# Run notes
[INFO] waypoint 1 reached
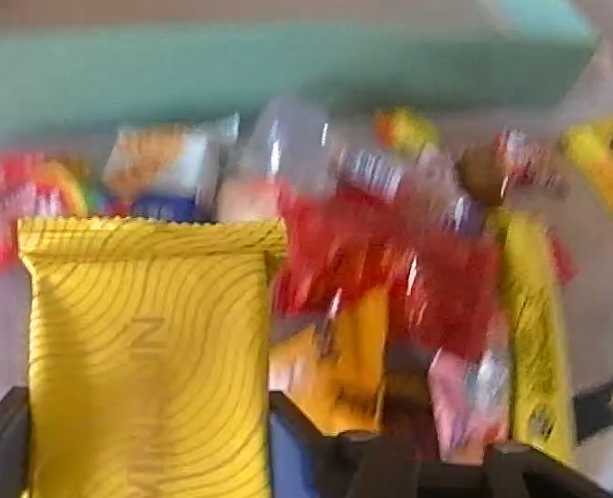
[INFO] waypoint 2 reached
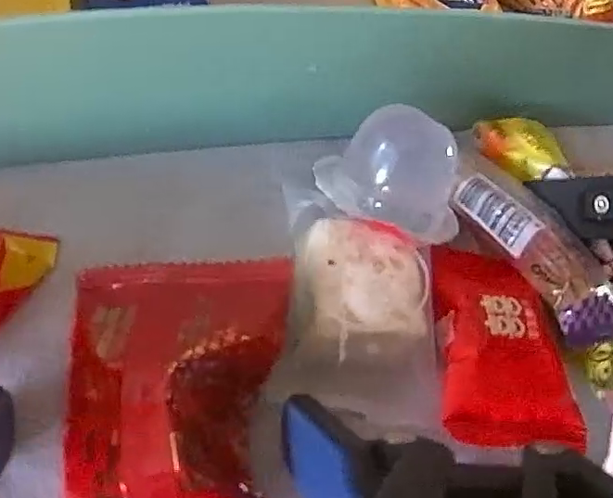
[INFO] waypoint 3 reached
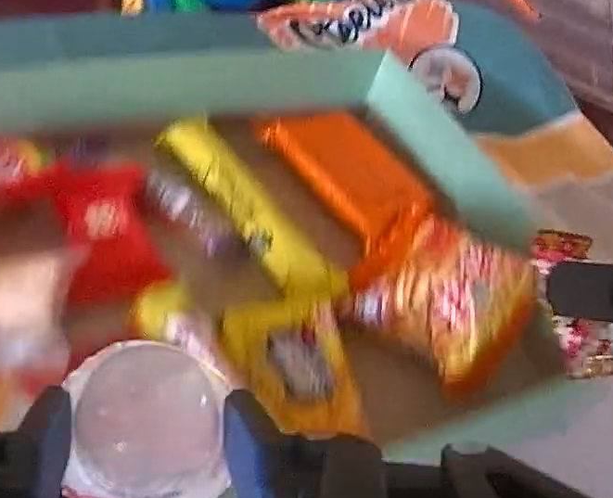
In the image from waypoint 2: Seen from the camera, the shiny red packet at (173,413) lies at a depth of 134mm.
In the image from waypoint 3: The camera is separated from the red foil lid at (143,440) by 142mm.
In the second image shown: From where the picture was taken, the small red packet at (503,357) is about 190mm away.
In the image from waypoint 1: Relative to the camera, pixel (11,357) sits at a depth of 220mm.
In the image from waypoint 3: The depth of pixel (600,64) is 794mm.
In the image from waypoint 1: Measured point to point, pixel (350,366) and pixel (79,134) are 150mm apart.
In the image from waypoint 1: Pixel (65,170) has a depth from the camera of 232mm.
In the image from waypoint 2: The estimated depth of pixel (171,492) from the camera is 124mm.
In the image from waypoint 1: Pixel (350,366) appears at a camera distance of 228mm.
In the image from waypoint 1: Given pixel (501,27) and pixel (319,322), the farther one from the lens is pixel (501,27).
